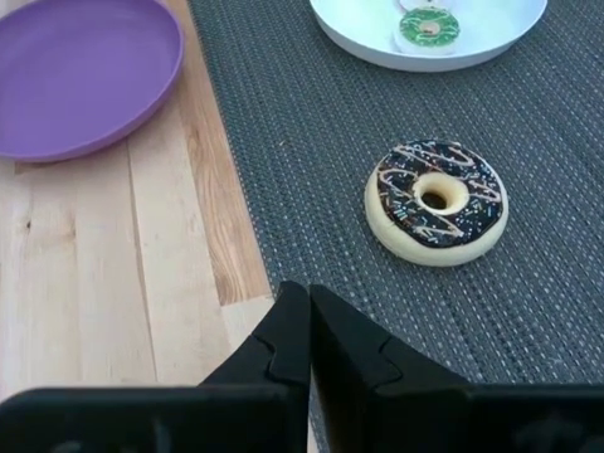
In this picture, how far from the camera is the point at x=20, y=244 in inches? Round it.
10 inches.
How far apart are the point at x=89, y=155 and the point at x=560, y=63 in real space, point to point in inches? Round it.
15 inches.
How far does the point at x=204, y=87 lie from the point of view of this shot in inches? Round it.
13 inches.
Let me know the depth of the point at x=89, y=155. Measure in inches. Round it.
12 inches.
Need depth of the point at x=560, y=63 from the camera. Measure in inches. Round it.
13 inches.
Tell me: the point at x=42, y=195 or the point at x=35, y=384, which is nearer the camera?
The point at x=35, y=384.
